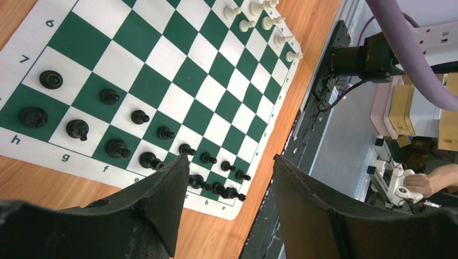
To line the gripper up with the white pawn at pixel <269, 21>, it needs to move 58 mm right.
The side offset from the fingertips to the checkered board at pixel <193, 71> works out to 49 mm left.
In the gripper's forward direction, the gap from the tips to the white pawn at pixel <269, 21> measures 282 mm.
